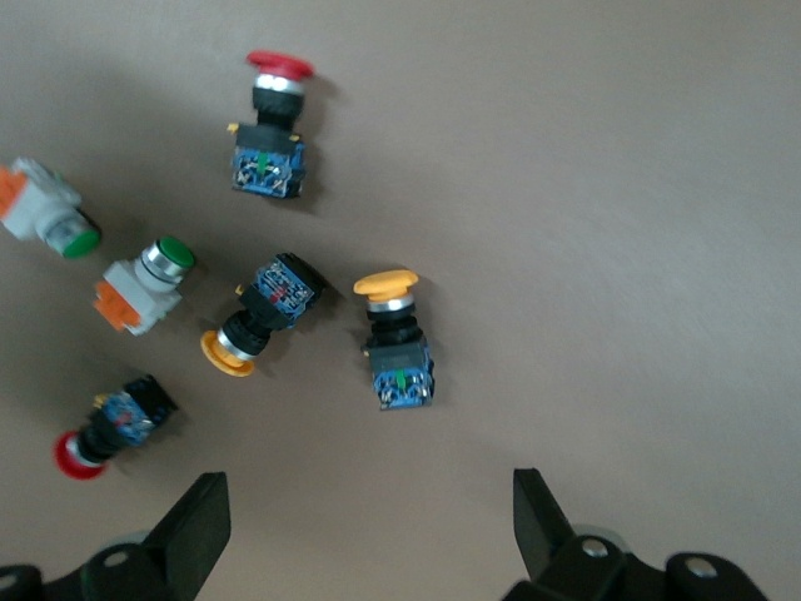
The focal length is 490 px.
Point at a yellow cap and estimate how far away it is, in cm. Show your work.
Position in the image: (382, 287)
Endpoints: (356, 293), (417, 278)
Apparent size = sqrt((417 - 356)^2 + (293 - 278)^2) = 63 px
Actual size ≈ 3.7 cm
Depth = focal length * actual size / apparent size = 490 * 3.7 / 63 = 28.8 cm
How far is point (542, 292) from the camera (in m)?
0.296
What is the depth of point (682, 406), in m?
0.296
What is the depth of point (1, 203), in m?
0.301
